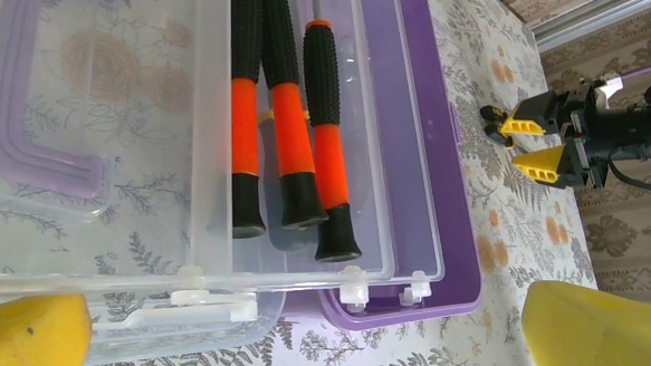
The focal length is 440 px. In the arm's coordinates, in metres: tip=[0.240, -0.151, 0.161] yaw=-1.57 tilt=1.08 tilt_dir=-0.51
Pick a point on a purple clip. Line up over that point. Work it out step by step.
Purple clip: pixel (11, 157)
Going straight down, the gripper lands at: (84, 328)
Gap right in the picture ≈ -0.045 m
Gap up in the picture ≈ 0.069 m
Picture right, in the arm's axes = (cos(yaw), sin(yaw)) = (cos(-1.57), sin(-1.57)) = (0.001, -1.000)
Picture up, in the arm's axes = (-sin(yaw), cos(yaw)) = (1.000, 0.001)
Move = gap right × picture right + gap up × picture up = -0.045 × (0.001, -1.000) + 0.069 × (1.000, 0.001) = (0.069, 0.045) m
Target = tip + move = (0.240, -0.151) + (0.069, 0.045) = (0.309, -0.106) m
Distance to move = √(0.069² + 0.045²) = 0.082 m
Lined up before moving (within 0.02 m)? 0.082 ≥ 0.02, so no
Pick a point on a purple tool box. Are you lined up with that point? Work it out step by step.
Purple tool box: pixel (456, 289)
Going straight down, the gripper lands at: (84, 328)
Gap right in the picture ≈ 0.214 m
Gap up in the picture ≈ 0.026 m
Picture right, in the arm's axes = (cos(yaw), sin(yaw)) = (cos(-1.57), sin(-1.57)) = (0.001, -1.000)
Picture up, in the arm's axes = (-sin(yaw), cos(yaw)) = (1.000, 0.001)
Move = gap right × picture right + gap up × picture up = 0.214 × (0.001, -1.000) + 0.026 × (1.000, 0.001) = (0.026, -0.214) m
Target = tip + move = (0.240, -0.151) + (0.026, -0.214) = (0.266, -0.365) m
Distance to move = √(0.026² + (-0.214)²) = 0.216 m
Lined up (within 0.02 m)? 0.216 ≥ 0.02, so no
